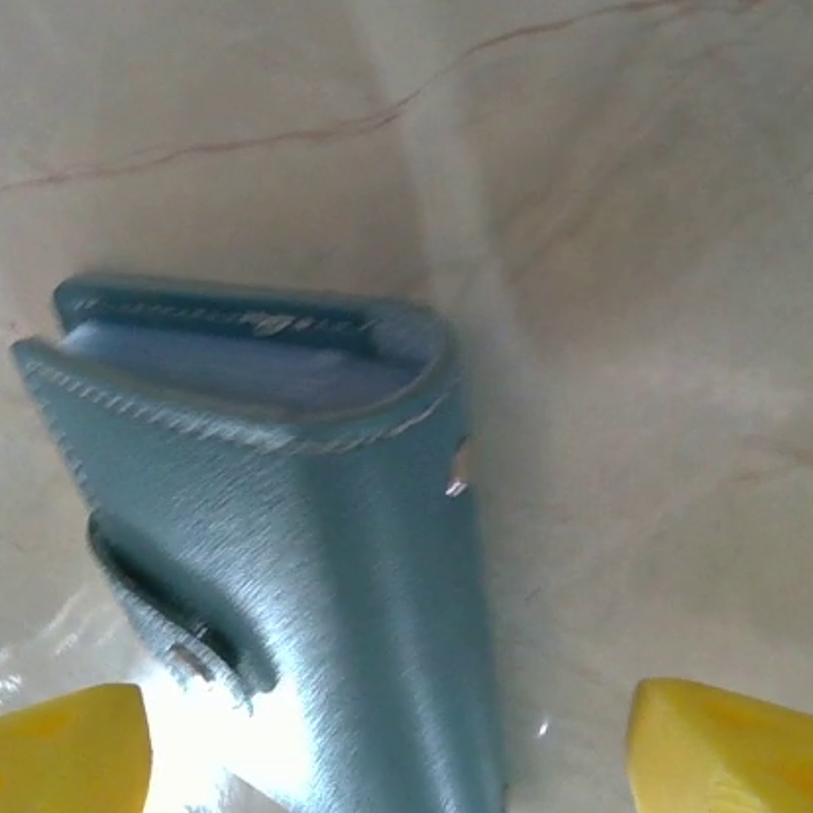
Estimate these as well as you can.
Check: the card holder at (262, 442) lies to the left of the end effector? yes
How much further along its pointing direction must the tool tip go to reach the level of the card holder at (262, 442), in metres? 0.008
